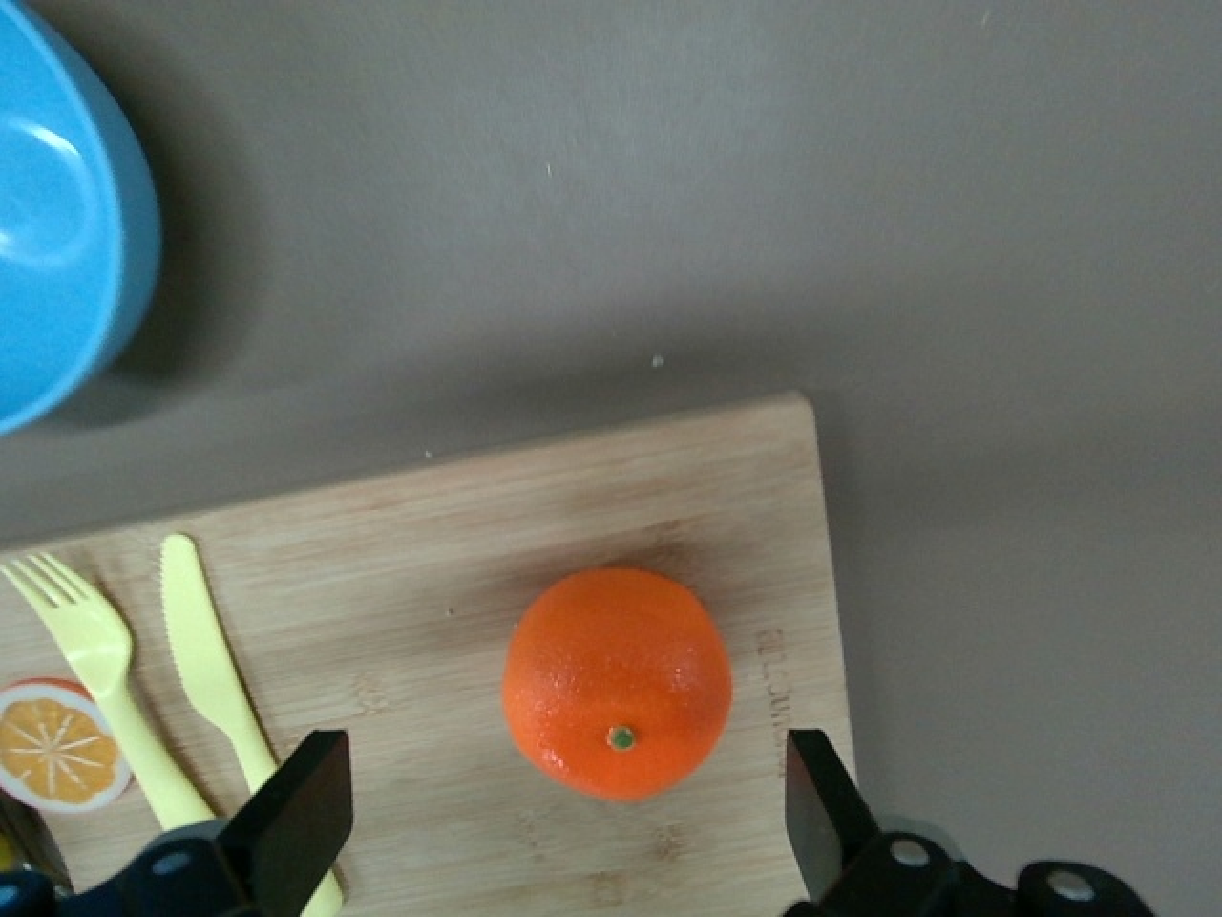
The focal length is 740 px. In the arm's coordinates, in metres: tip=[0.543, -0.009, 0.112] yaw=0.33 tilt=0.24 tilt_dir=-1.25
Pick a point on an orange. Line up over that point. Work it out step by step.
Orange: pixel (615, 682)
Where the gripper would land: (584, 588)
Error right in the image ≈ 0.009 m
Error up in the image ≈ -0.019 m
Image right, in the arm's axes = (cos(yaw), sin(yaw)) = (cos(0.33), sin(0.33)) = (0.946, 0.324)
Image up, in the arm's axes = (-sin(yaw), cos(yaw)) = (-0.324, 0.946)
Move = error right × image right + error up × image up = 0.009 × (0.946, 0.324) + (-0.019) × (-0.324, 0.946) = (0.015, -0.015) m
Target = tip + move = (0.543, -0.009) + (0.015, -0.015) = (0.558, -0.024) m
Distance to move = √(0.015² + (-0.015)²) = 0.021 m
Lined up to begin with (within 0.02 m)? 0.021 ≥ 0.02, so no
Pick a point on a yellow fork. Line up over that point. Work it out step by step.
Yellow fork: pixel (86, 652)
Where the gripper would land: (584, 588)
Error right in the image ≈ -0.183 m
Error up in the image ≈ -0.035 m
Image right, in the arm's axes = (cos(yaw), sin(yaw)) = (cos(0.33), sin(0.33)) = (0.946, 0.324)
Image up, in the arm's axes = (-sin(yaw), cos(yaw)) = (-0.324, 0.946)
Move = error right × image right + error up × image up = -0.183 × (0.946, 0.324) + (-0.035) × (-0.324, 0.946) = (-0.162, -0.092) m
Target = tip + move = (0.543, -0.009) + (-0.162, -0.092) = (0.381, -0.101) m
Distance to move = √((-0.162)² + (-0.092)²) = 0.186 m
Lined up to begin with (within 0.02 m)? 0.186 ≥ 0.02, so no
